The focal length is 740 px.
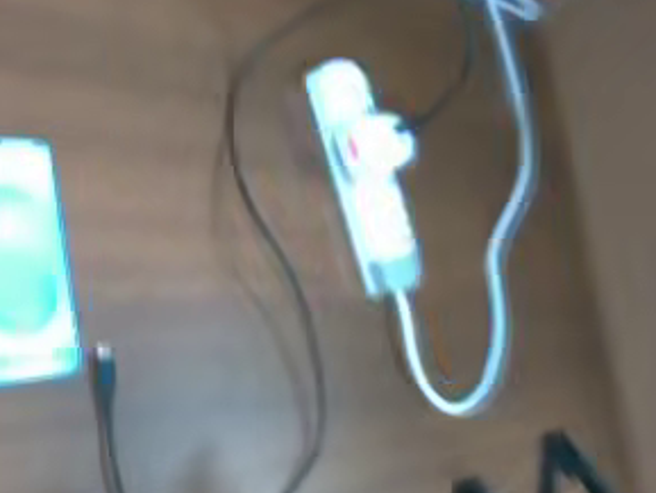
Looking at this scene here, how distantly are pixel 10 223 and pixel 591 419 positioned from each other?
70.4cm

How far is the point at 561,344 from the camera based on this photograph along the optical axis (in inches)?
34.34

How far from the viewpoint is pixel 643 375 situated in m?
0.910

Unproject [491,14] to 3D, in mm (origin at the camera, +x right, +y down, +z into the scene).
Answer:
(193, -280, 941)

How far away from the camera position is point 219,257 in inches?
21.37

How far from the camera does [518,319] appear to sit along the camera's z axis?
0.821 metres

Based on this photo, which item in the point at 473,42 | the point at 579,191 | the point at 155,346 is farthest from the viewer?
the point at 579,191

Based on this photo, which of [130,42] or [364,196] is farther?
[364,196]

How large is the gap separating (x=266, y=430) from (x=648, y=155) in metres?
0.612

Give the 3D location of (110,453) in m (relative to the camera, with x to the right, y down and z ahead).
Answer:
(-0.137, 0.129, 0.442)

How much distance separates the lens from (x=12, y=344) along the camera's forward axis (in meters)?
0.410

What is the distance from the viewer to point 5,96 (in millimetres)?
451

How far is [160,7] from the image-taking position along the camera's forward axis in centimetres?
56.3

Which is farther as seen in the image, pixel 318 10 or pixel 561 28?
pixel 561 28

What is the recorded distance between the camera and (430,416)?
0.675 meters

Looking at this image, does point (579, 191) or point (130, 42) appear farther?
point (579, 191)

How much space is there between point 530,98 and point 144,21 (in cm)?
55.8

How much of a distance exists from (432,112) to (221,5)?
0.909ft

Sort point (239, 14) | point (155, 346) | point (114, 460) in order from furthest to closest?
point (239, 14), point (155, 346), point (114, 460)

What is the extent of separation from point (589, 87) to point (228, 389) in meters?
0.664

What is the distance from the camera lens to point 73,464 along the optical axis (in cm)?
42.3

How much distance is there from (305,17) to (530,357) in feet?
1.397

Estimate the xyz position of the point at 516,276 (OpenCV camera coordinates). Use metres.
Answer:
(0.202, 0.034, 0.839)
